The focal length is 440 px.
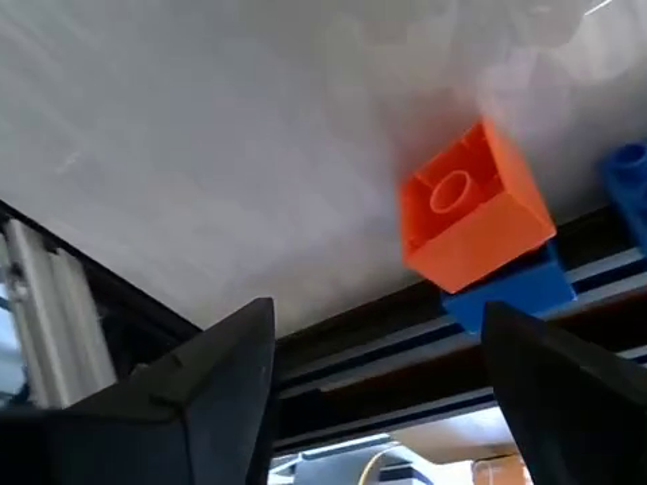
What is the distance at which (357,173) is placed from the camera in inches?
5.29

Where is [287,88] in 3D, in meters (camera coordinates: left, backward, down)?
(0.009, -0.117, -0.041)

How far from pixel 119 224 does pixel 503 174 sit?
5.28 inches

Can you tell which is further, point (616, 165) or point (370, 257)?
point (370, 257)

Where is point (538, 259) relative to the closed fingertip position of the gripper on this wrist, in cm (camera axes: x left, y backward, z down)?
(-4.6, -1.3, -1.4)

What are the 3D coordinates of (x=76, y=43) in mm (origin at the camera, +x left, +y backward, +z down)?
(65, -117, -52)

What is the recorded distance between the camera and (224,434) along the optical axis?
0.073 metres

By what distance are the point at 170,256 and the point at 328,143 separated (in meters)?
0.084

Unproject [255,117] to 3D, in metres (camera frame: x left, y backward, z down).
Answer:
(0.019, -0.125, -0.035)

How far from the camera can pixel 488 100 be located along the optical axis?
11.2 cm

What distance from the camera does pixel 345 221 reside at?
14.9cm

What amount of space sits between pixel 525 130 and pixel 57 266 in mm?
164

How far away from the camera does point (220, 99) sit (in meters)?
0.123

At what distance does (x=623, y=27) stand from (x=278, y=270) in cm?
13.0

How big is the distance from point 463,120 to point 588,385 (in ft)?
0.244

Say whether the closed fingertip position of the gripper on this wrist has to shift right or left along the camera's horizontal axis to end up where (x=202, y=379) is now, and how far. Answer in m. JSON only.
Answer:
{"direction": "left", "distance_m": 0.033}

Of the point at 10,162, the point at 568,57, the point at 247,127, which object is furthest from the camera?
the point at 10,162

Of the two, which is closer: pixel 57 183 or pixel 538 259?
pixel 538 259

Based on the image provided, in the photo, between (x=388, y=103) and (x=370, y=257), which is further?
(x=370, y=257)

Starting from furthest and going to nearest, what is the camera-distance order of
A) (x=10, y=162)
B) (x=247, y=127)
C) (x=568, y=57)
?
(x=10, y=162) → (x=247, y=127) → (x=568, y=57)

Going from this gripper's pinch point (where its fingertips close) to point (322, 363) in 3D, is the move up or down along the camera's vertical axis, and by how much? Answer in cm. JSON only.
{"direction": "down", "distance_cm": 3.5}

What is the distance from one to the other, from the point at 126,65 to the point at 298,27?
0.049 m

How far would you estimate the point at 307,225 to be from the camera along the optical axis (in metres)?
0.153

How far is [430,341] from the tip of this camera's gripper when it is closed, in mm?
75

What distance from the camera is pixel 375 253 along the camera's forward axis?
0.522ft

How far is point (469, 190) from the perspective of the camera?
0.110 metres

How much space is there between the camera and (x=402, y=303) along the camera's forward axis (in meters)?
0.174
